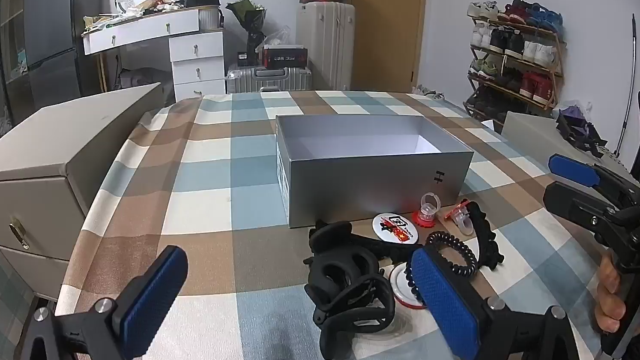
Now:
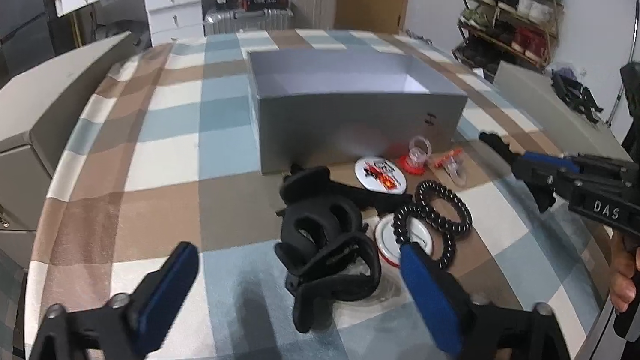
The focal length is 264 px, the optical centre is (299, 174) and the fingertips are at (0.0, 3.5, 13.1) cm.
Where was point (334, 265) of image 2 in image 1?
[354, 305]
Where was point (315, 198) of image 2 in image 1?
[339, 248]
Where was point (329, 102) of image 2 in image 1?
[352, 167]
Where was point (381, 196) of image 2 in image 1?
[396, 246]
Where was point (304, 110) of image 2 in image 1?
[330, 174]
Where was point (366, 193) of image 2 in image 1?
[382, 244]
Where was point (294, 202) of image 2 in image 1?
[320, 251]
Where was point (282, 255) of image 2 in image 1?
[311, 293]
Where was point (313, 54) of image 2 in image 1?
[336, 119]
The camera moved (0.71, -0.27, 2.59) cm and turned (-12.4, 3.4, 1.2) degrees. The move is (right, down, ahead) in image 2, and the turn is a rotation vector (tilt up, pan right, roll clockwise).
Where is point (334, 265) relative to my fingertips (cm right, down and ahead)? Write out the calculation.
Same point in image 1: (354, 305)
Lens distortion: too large to triangulate
Depth ≈ 12.7 cm
Right of the camera ≈ 1.8 cm
Down from the camera ≈ 4.6 cm
From the fingertips = (right, down, depth) - fingertips = (1.8, 4.6, 12.7) - (0.0, 3.5, 13.1) = (1.8, 1.1, -0.4) cm
Would the fingertips close on that exact spot? maybe
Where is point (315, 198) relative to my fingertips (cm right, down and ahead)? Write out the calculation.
Same point in image 1: (339, 248)
Lens distortion: too large to triangulate
Depth ≈ 14.6 cm
Right of the camera = (x - centre x) * depth / focal length = (315 - 299) * 14.6 / 264 = 0.9 cm
Down from the camera = (y - centre y) * depth / focal length = (198 - 174) * 14.6 / 264 = 1.3 cm
From the fingertips = (right, down, depth) - fingertips = (0.9, 1.3, 14.6) - (0.0, 3.5, 13.1) = (0.9, -2.2, 1.5) cm
Would the fingertips close on that exact spot? no
